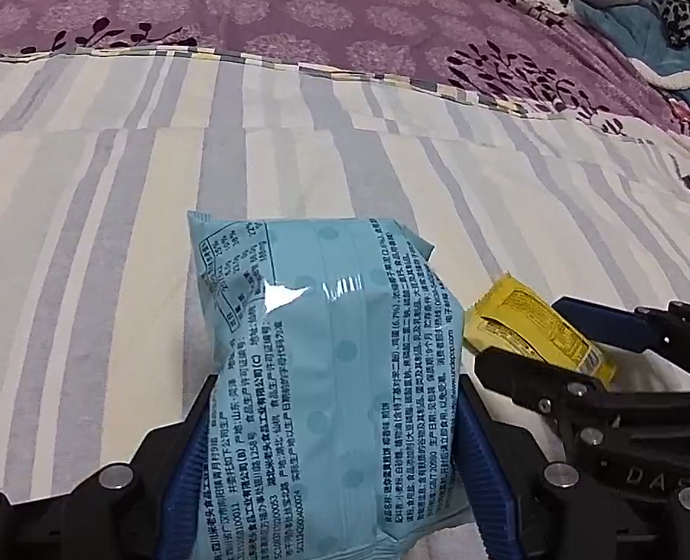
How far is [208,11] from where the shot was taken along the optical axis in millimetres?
517

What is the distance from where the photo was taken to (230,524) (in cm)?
8.8

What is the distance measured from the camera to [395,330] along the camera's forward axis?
0.351ft

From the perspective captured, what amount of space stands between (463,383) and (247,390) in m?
0.05

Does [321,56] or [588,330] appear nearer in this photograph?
[588,330]

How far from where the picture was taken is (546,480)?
7.4 cm

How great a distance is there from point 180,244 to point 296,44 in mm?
390

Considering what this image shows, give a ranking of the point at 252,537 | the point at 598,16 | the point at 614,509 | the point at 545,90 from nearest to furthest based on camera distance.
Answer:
the point at 614,509 → the point at 252,537 → the point at 545,90 → the point at 598,16

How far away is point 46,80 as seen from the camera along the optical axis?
35.7 cm

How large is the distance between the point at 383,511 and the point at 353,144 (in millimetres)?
248

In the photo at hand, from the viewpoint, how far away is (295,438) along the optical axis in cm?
9.6

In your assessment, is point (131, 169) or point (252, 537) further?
point (131, 169)

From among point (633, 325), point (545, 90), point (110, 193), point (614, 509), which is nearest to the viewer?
point (614, 509)

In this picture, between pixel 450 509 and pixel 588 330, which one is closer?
pixel 450 509

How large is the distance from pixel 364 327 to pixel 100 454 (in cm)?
11.4

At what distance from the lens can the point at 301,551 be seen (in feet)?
0.31

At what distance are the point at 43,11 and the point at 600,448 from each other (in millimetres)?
710

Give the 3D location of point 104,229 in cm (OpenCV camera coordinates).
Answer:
(-12.0, -2.5, 21.3)

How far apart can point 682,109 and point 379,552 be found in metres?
1.08

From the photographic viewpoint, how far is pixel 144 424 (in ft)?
0.52

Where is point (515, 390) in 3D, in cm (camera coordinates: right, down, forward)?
(6.5, 4.2, 16.7)

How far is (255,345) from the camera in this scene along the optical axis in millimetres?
97

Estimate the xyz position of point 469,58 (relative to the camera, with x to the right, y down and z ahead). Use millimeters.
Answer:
(179, -314, 603)
